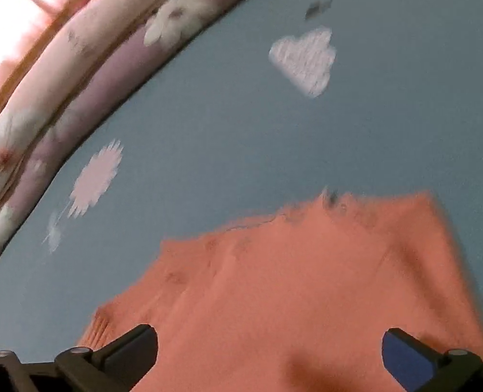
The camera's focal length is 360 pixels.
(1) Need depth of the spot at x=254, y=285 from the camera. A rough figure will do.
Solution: Approx. 9 inches.
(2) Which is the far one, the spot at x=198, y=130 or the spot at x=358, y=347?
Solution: The spot at x=198, y=130.
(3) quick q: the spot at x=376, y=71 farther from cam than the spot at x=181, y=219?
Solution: No.
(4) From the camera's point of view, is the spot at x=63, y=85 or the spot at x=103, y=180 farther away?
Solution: The spot at x=63, y=85.
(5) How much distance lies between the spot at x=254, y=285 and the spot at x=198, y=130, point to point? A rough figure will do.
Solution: Approx. 10 inches.
